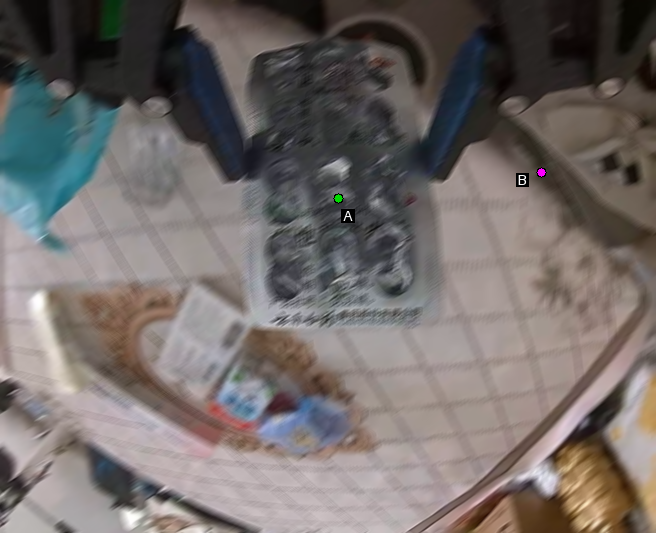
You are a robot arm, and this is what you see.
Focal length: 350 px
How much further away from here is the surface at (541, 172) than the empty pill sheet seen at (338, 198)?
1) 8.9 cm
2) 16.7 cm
2) 16.7 cm
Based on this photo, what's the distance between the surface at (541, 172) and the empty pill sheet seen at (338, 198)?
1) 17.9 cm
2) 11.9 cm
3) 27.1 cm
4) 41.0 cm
3) 27.1 cm
